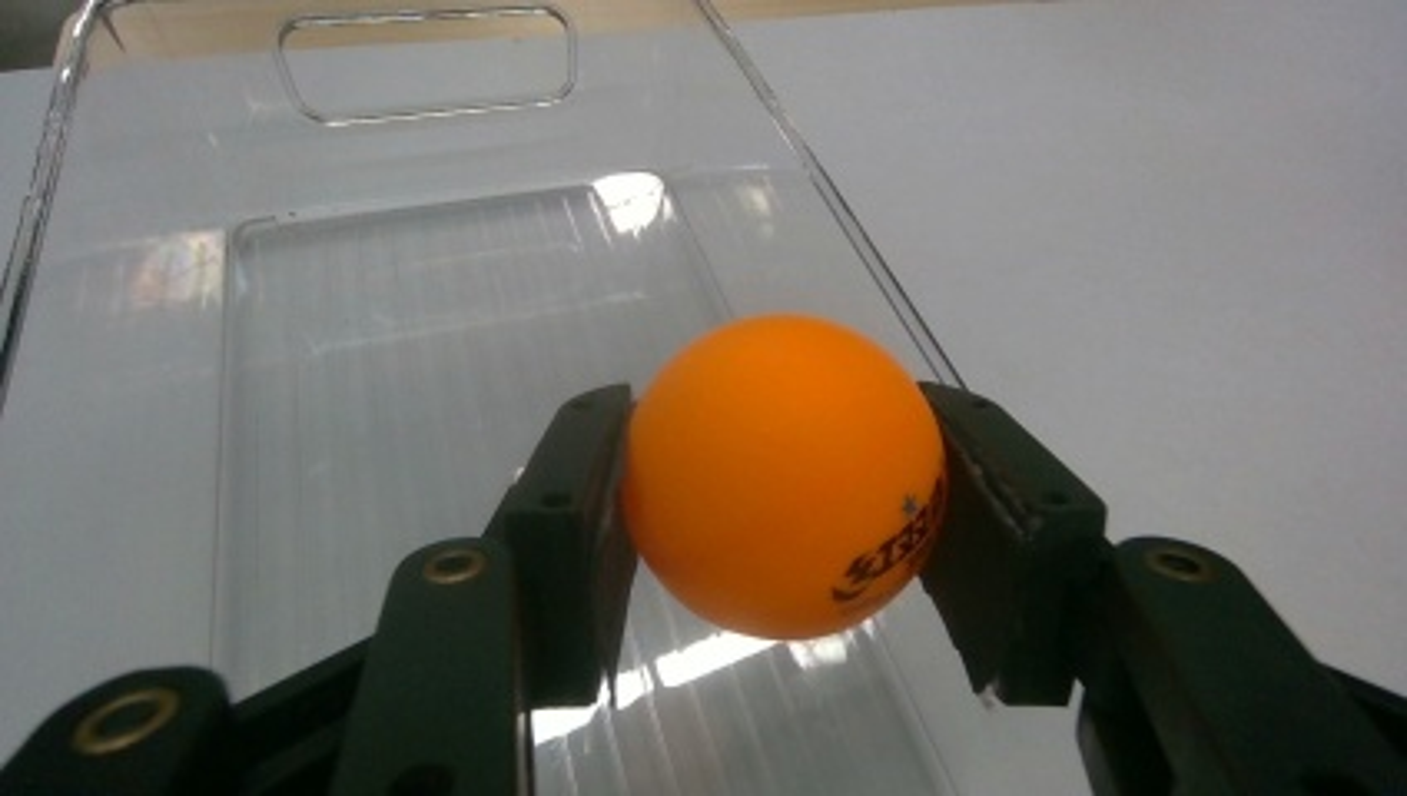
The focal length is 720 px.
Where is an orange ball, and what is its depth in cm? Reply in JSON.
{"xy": [784, 489], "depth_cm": 6.6}
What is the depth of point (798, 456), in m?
0.067
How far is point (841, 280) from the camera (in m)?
0.255
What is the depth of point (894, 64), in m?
0.344
